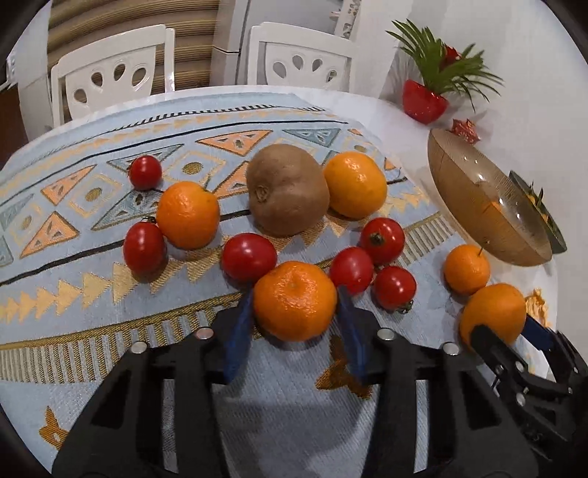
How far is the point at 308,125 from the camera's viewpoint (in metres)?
0.27

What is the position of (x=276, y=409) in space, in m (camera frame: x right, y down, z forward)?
(-0.009, 0.087, 0.089)

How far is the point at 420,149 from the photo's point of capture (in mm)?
386

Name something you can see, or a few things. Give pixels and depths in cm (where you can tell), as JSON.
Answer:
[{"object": "mandarin", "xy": [294, 300], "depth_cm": 10.0}, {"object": "patterned cloth", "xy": [92, 294]}]

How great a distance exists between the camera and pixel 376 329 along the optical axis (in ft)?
0.27

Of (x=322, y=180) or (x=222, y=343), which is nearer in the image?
(x=222, y=343)

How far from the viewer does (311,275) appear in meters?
0.11

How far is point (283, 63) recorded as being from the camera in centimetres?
49.4

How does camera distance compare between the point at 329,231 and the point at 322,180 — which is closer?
the point at 322,180

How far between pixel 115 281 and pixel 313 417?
140 mm

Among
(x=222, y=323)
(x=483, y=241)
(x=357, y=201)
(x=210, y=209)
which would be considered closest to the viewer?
(x=222, y=323)

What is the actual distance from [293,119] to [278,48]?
0.40 metres

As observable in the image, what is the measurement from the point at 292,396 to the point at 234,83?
115.5 cm

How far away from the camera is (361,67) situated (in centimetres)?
62.2

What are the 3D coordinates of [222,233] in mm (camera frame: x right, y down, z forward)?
(-49, -1, 150)

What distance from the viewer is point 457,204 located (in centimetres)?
20.4

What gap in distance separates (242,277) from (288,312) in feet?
0.12

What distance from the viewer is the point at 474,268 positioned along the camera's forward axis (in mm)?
136
